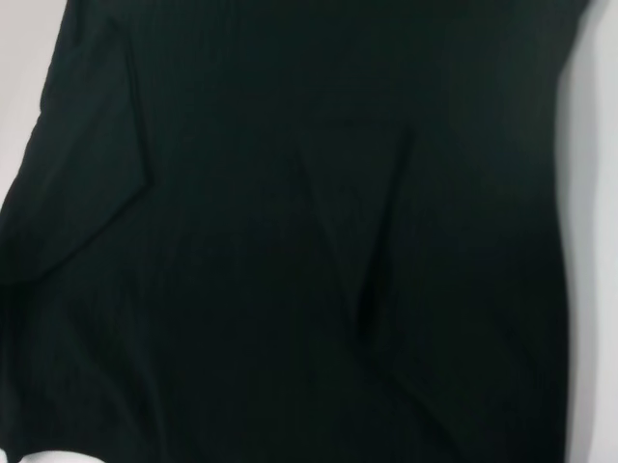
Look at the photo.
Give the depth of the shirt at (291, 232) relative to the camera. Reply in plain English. In this image, the depth of the shirt at (291, 232) is roughly 296 millimetres.
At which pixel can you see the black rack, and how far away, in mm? I'd need a view that shows the black rack, and this one doesn't.
